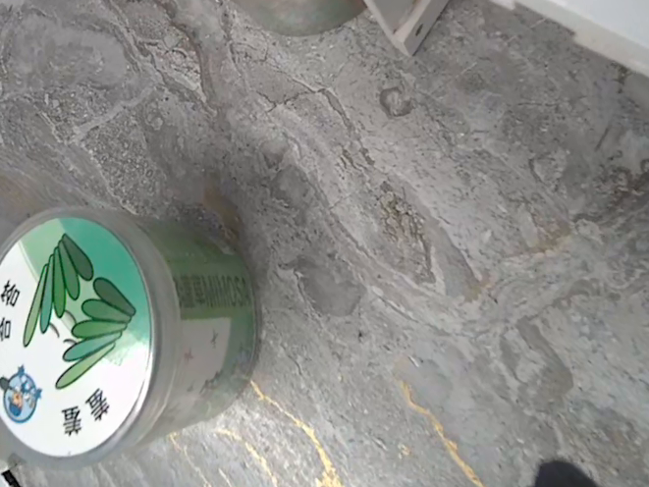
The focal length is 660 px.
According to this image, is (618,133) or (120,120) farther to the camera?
(120,120)

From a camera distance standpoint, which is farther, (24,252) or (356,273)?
(356,273)

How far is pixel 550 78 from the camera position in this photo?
267 mm

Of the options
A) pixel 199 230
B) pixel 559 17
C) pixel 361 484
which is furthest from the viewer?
pixel 199 230

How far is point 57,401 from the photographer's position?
22.6 cm

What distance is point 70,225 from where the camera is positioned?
0.229m

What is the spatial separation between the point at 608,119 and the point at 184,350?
0.174m

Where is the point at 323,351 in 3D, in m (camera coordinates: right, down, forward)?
(-0.003, 0.040, 0.289)

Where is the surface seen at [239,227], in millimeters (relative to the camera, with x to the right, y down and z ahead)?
(-41, -8, 302)

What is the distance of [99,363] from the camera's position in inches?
8.73

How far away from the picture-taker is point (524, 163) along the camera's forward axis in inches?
10.58

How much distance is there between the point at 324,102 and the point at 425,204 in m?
0.061

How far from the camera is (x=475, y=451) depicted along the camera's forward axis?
271mm

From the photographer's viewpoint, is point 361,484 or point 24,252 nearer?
point 24,252

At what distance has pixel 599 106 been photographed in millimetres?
262

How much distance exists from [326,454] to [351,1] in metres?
0.175

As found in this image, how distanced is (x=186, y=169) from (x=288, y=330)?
3.37 inches

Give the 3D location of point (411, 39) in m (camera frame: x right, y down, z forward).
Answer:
(0.034, -0.078, 0.269)

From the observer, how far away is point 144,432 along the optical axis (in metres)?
0.230

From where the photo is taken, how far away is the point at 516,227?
0.269m

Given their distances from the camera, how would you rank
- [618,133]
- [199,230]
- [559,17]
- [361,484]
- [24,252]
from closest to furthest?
[559,17]
[24,252]
[618,133]
[361,484]
[199,230]

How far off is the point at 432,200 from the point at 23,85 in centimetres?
23.2

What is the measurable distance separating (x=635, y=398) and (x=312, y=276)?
0.396 ft
